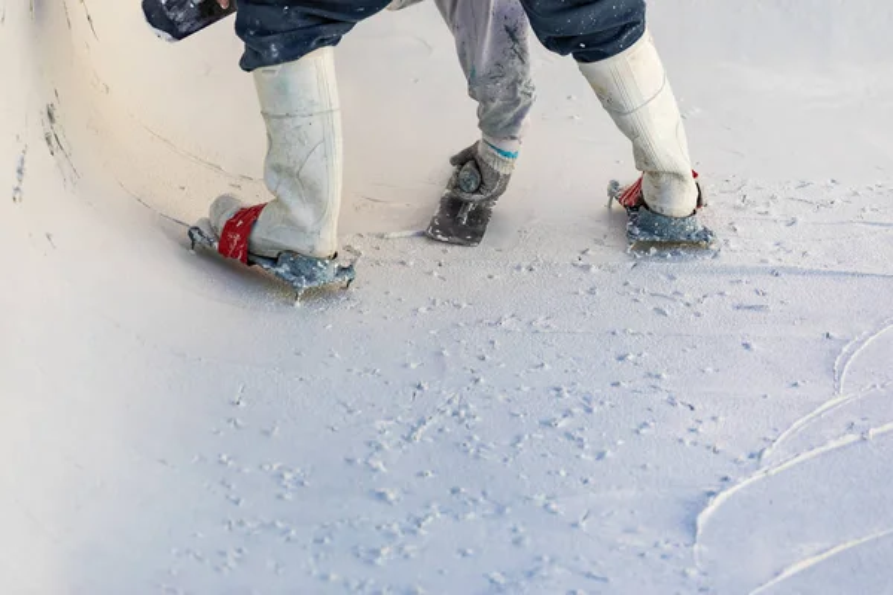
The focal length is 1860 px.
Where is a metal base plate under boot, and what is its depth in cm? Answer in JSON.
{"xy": [661, 225], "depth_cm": 331.6}
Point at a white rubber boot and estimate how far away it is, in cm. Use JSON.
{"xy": [296, 159], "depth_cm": 305.7}
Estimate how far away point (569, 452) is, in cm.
280.5
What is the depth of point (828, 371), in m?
2.991
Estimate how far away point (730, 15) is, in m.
4.301
